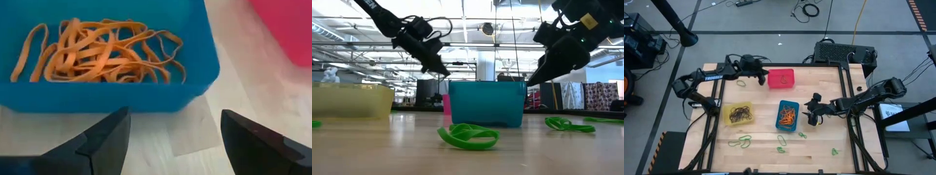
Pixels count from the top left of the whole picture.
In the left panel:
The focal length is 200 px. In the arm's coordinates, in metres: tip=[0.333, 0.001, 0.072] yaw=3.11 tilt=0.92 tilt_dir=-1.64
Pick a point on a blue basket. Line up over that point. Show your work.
Blue basket: pixel (88, 95)
Spot straight below the gripper: (165, 152)
Offset right in the image ≈ -0.063 m
Offset up in the image ≈ 0.033 m
Image right, in the arm's axes = (cos(yaw), sin(yaw)) = (cos(3.11), sin(3.11)) = (-1.000, 0.032)
Image up, in the arm's axes = (-sin(yaw), cos(yaw)) = (-0.032, -1.000)
Move = offset right × image right + offset up × image up = -0.063 × (-1.000, 0.032) + 0.033 × (-0.032, -1.000) = (0.062, -0.035) m
New position = tip + move = (0.333, 0.001) + (0.062, -0.035) = (0.395, -0.034) m
Distance to move = √(0.062² + (-0.035)²) = 0.071 m
Already lined up (within 0.02 m)? 0.071 ≥ 0.02, so no
